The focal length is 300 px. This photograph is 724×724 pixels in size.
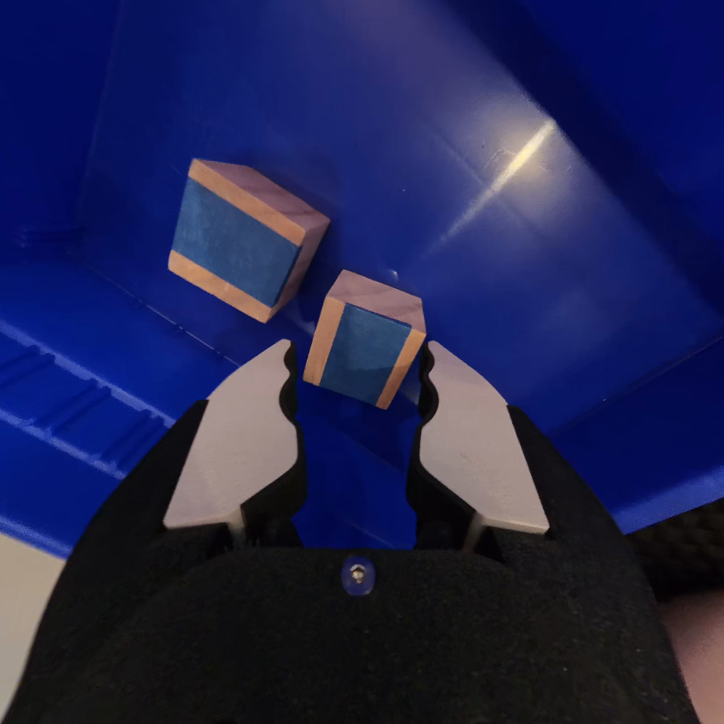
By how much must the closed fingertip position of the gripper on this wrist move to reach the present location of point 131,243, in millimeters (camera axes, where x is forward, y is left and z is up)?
(2, 110, 49)

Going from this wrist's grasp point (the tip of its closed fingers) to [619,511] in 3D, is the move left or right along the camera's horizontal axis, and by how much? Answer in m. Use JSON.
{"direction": "right", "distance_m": 0.112}

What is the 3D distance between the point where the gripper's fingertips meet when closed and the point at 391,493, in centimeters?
9.9

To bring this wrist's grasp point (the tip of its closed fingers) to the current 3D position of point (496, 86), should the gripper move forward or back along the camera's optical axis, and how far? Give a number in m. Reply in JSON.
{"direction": "back", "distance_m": 0.040}

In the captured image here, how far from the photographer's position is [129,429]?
121mm

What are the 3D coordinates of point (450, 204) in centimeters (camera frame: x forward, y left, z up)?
(12.3, -3.6, 6.4)

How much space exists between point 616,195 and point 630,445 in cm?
10.9

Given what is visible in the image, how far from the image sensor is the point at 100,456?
0.362ft

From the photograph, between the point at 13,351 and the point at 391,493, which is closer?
the point at 13,351

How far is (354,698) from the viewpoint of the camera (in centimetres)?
3.8

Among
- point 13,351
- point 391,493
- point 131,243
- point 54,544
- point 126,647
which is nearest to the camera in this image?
point 126,647

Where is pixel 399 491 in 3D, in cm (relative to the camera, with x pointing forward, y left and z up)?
(19.0, -2.3, -8.1)

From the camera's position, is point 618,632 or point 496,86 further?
point 496,86

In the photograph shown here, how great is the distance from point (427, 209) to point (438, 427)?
0.299 ft

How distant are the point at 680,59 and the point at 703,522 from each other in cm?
22.1

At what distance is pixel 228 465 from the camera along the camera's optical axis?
71 mm

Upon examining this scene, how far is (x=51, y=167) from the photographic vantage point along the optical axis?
0.12 metres

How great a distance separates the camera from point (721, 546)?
0.587 ft

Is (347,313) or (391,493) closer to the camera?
(347,313)

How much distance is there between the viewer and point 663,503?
0.406 ft

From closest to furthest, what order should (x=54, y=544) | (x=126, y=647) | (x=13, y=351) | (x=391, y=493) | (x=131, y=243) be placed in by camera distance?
(x=126, y=647) → (x=54, y=544) → (x=13, y=351) → (x=131, y=243) → (x=391, y=493)

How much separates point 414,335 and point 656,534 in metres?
0.20

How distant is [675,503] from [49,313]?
271mm

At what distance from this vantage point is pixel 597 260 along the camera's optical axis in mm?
126

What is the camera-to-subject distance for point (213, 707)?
0.04 m

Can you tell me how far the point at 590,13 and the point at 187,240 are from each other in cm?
13.4

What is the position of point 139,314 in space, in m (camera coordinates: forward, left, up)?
(0.156, 0.115, 0.025)
